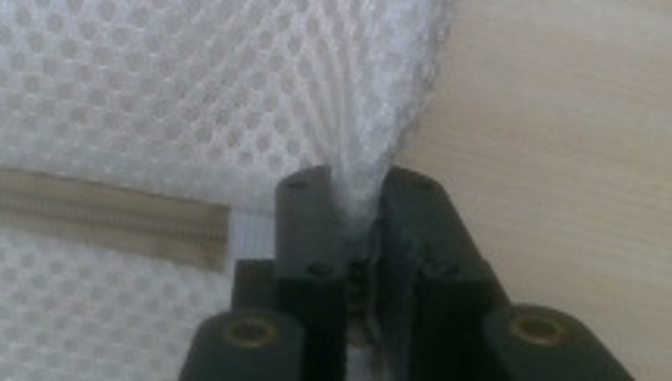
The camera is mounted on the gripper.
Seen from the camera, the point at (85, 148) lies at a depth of 107 mm.
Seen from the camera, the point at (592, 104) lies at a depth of 176 mm.
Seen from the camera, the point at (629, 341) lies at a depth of 181 mm.
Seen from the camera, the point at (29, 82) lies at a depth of 103 mm.
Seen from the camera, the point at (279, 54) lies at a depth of 106 mm.
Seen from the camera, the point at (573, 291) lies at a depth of 179 mm.
